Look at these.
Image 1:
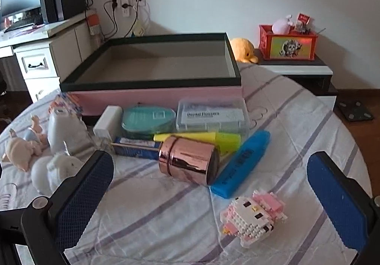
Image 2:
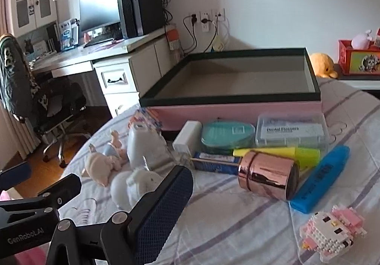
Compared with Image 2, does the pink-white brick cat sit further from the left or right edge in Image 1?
Right.

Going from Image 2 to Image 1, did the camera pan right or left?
Right.

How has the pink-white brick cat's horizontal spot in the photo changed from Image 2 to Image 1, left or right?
Left.

